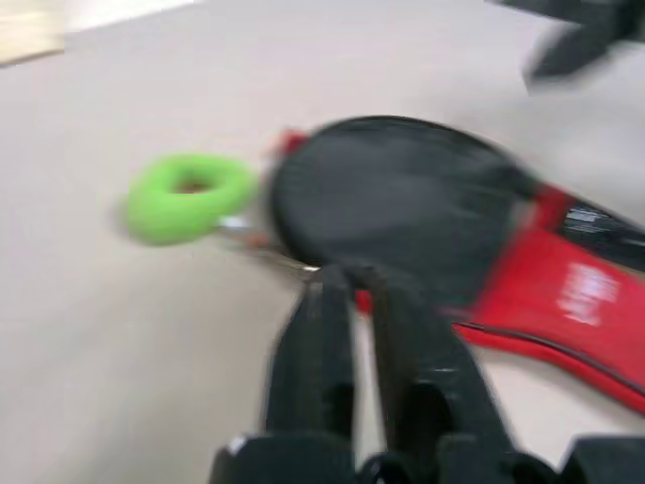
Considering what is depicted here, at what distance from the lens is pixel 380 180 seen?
25.9 cm

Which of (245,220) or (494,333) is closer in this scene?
(494,333)

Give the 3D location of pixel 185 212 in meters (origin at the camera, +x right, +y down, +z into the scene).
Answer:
(-0.080, -0.019, 0.233)

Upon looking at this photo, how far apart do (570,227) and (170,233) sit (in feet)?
0.762

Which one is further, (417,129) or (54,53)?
(54,53)

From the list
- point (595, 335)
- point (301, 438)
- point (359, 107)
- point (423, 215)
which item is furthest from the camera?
point (359, 107)

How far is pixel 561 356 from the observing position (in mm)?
181

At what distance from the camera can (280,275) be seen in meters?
0.219

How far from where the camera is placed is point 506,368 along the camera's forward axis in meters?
0.192

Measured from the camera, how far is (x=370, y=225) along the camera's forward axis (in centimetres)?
23.2

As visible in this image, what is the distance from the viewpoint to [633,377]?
0.170 metres

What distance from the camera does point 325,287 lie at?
8.4 centimetres

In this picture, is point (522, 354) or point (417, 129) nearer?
point (522, 354)

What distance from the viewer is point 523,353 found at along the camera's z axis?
0.619 ft

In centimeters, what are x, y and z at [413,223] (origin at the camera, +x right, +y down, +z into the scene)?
(5.4, -1.3, 23.5)

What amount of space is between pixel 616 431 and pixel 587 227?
0.363 feet

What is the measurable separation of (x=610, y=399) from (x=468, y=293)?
0.079 meters

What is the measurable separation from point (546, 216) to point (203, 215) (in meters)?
0.205

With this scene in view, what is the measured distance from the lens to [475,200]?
0.251m

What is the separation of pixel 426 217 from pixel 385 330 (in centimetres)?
17.6

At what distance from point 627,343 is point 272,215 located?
0.190 metres

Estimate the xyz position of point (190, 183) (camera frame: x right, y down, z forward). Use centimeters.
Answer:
(-8.6, -4.0, 25.9)

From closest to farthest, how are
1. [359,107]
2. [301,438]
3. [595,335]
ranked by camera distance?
[301,438]
[595,335]
[359,107]
